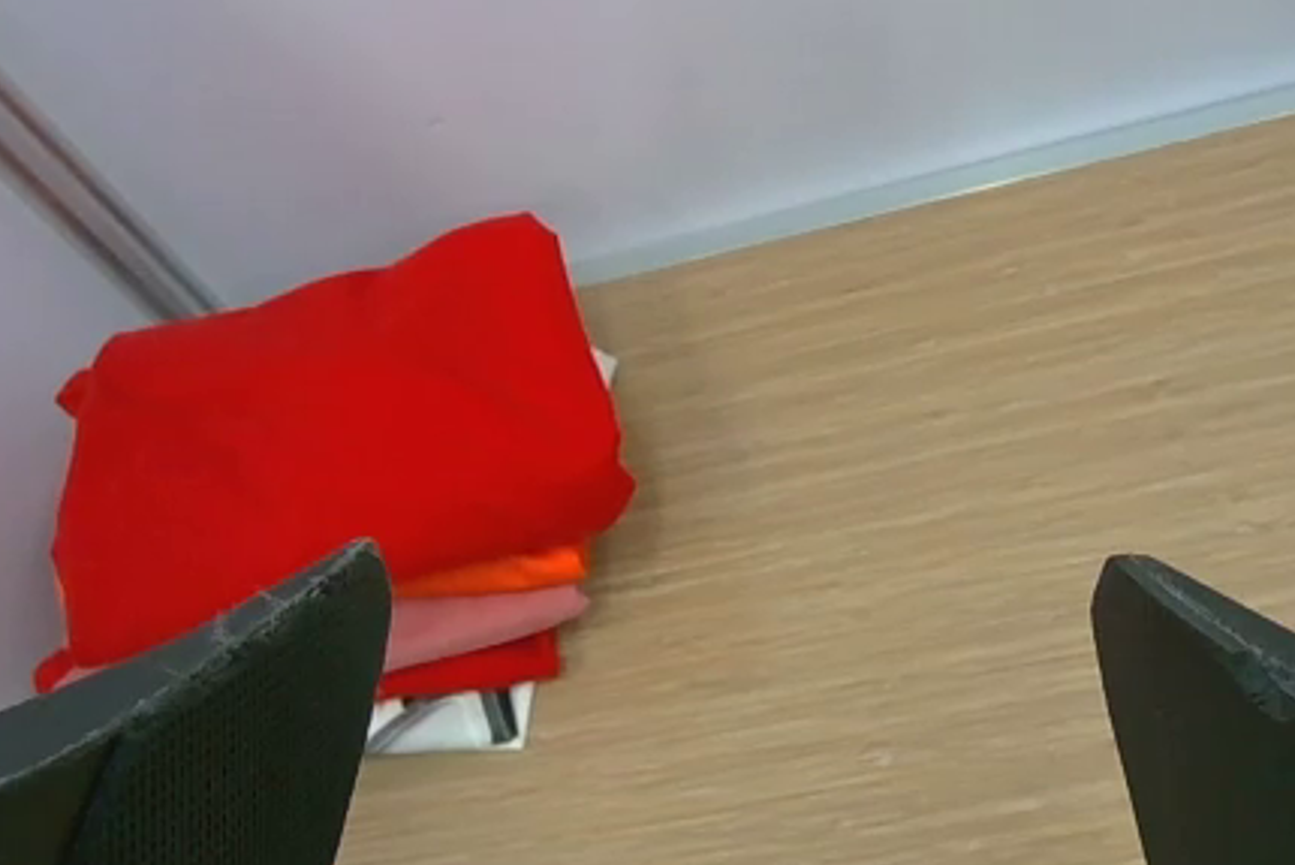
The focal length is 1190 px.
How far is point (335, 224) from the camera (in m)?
0.710
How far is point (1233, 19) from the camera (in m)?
0.634
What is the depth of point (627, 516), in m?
0.602
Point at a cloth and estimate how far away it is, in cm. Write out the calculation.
Pixel: (251, 441)
Edge pixels: (60, 504), (597, 365)
Apparent span = √((597 - 60)² + (504 - 365)²) = 555 px
Real span ≈ 23.9 cm
Distance = focal length · real span / apparent span = 1190 · 23.9 / 555 = 51.2 cm
